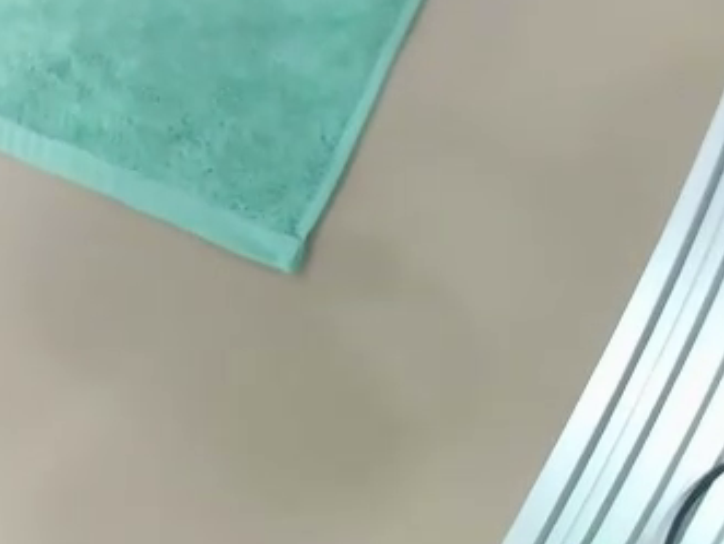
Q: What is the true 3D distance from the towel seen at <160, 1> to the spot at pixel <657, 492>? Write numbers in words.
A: Forty-four centimetres
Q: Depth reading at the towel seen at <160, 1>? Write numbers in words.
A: Forty centimetres
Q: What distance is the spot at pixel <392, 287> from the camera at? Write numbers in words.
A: Thirty-nine centimetres
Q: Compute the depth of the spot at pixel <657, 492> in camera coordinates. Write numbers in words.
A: Fifty-one centimetres
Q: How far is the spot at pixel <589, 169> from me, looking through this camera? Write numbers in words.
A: Thirty-eight centimetres
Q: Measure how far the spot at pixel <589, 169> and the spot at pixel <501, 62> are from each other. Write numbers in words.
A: Seven centimetres
